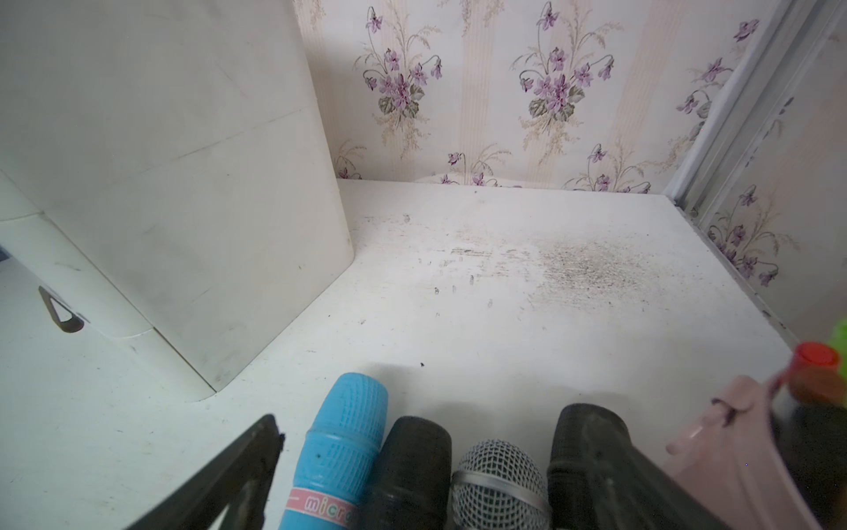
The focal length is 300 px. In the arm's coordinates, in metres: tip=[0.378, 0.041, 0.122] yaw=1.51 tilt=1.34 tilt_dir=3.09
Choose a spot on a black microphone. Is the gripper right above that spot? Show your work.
Black microphone: at (413, 458)
Where the gripper would land: (433, 508)
Offset right in the picture: about -0.011 m
Offset up in the picture: about 0.020 m
Picture right, in the arm's axes = (cos(yaw), sin(yaw)) = (cos(1.51), sin(1.51)) = (0.061, 0.998)
Picture up, in the arm's axes = (-sin(yaw), cos(yaw)) = (-0.998, 0.061)
Move = offset right * picture right + offset up * picture up = -0.011 * (0.061, 0.998) + 0.020 * (-0.998, 0.061) = (-0.021, -0.010) m
New position = tip + move = (0.378, 0.041) + (-0.021, -0.010) = (0.357, 0.031) m
Length of the move = sqrt((-0.021)^2 + (-0.010)^2) = 0.023 m
Lined up (within 0.02 m)? 0.023 >= 0.02, so no
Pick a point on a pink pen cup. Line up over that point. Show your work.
Pink pen cup: at (742, 441)
Where the gripper would land: (433, 508)
Offset right in the picture: about 0.109 m
Offset up in the picture: about 0.003 m
Picture right, in the arm's axes = (cos(yaw), sin(yaw)) = (cos(1.51), sin(1.51)) = (0.061, 0.998)
Picture up, in the arm's axes = (-sin(yaw), cos(yaw)) = (-0.998, 0.061)
Move = offset right * picture right + offset up * picture up = 0.109 * (0.061, 0.998) + 0.003 * (-0.998, 0.061) = (0.004, 0.109) m
New position = tip + move = (0.378, 0.041) + (0.004, 0.109) = (0.382, 0.150) m
Length of the move = sqrt(0.004^2 + 0.109^2) = 0.109 m
Already lined up (within 0.02 m)? 0.109 >= 0.02, so no
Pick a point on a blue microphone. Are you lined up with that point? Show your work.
Blue microphone: at (341, 441)
Where the gripper would land: (433, 508)
Offset right in the picture: about -0.051 m
Offset up in the picture: about 0.028 m
Picture right, in the arm's axes = (cos(yaw), sin(yaw)) = (cos(1.51), sin(1.51)) = (0.061, 0.998)
Picture up, in the arm's axes = (-sin(yaw), cos(yaw)) = (-0.998, 0.061)
Move = offset right * picture right + offset up * picture up = -0.051 * (0.061, 0.998) + 0.028 * (-0.998, 0.061) = (-0.031, -0.049) m
New position = tip + move = (0.378, 0.041) + (-0.031, -0.049) = (0.347, -0.008) m
Length of the move = sqrt((-0.031)^2 + (-0.049)^2) = 0.058 m
Lined up (within 0.02 m)? 0.058 >= 0.02, so no
